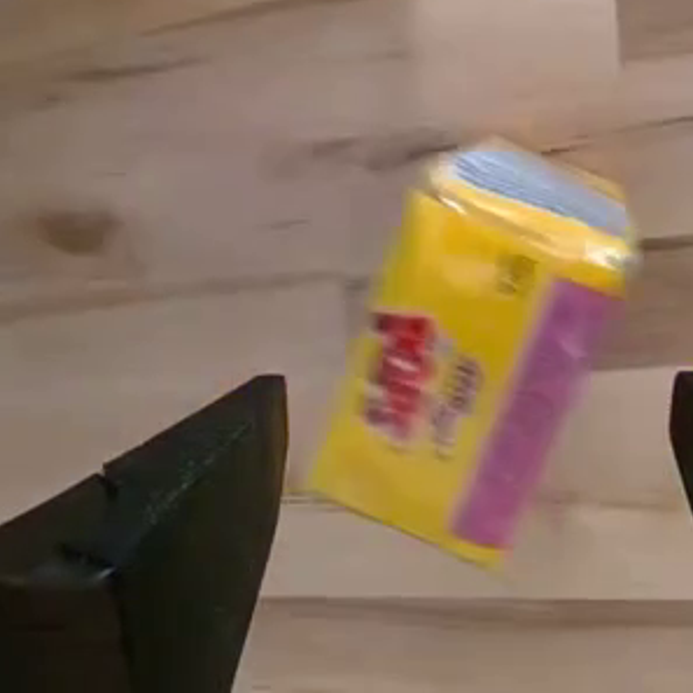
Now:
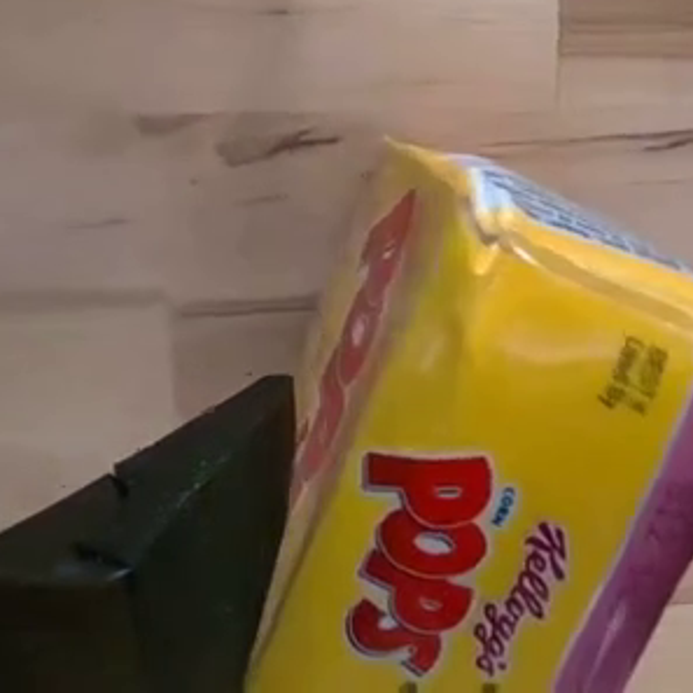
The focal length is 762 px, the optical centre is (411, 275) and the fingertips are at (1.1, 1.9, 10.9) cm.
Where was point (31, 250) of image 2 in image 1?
[243, 248]
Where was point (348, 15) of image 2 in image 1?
[452, 50]
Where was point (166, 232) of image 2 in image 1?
[333, 227]
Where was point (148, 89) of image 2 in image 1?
[310, 123]
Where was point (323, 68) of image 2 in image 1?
[436, 93]
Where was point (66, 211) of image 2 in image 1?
[264, 217]
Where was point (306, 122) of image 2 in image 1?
[428, 135]
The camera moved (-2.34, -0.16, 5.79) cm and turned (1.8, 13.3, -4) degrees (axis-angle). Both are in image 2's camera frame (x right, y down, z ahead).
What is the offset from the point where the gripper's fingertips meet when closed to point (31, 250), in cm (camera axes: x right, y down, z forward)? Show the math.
Match in image 1: (243, 248)
Lens distortion: small, but the point shifts too little to triangulate reliably
Estimated depth ≈ 19.6 cm
Right of the camera = (x - centre x) · depth / focal length = (31 - 411) · 19.6 / 762 = -9.8 cm
Down from the camera = (y - centre y) · depth / focal length = (250 - 275) · 19.6 / 762 = -0.6 cm
Offset = (right, down, depth) - fingertips = (-9.8, -0.6, 19.6) - (1.1, 1.9, 10.9) = (-10.9, -2.5, 8.7) cm
Would the fingertips close on that exact spot? no
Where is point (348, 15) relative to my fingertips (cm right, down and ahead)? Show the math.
Match in image 1: (452, 50)
Lens distortion: small
Without the rotation = (452, 50) rotated by (-1.8, -13.3, 4) degrees = (289, 70)
Shift in x = 289 - 348 = -59 px
Pixels from centre = 289 - 411 = -122 px
Depth = (focal length · move right - pixels from centre · move ahead) / shift = (762 · (-2.34) - (-122) · 5.79) / (-59) = (-1783.08 - (-706.38)) / (-59) = -1076.7 / (-59) = 18.2 cm
Right of the camera = (x - centre x) · depth / focal length = (348 - 411) · 18.2 / 762 = -1.5 cm
Down from the camera = (y - centre y) · depth / focal length = (15 - 275) · 18.2 / 762 = -6.2 cm
Offset = (right, down, depth) - fingertips = (-1.5, -6.2, 18.2) - (1.1, 1.9, 10.9) = (-2.6, -8.1, 7.3) cm
Would the fingertips close on that exact spot? no
